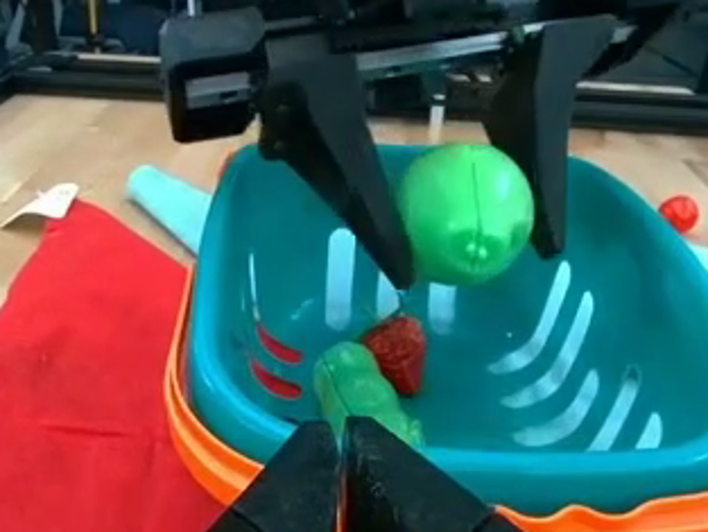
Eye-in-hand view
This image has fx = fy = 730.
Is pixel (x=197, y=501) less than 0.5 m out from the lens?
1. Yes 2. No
1
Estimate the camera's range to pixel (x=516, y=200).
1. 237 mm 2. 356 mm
1
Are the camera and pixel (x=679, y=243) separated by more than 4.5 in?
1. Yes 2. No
1
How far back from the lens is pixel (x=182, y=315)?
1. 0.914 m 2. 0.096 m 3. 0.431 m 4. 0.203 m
4
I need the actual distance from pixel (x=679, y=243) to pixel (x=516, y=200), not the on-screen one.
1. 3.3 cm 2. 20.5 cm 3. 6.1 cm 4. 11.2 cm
3
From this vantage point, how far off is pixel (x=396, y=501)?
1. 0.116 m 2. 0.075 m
2
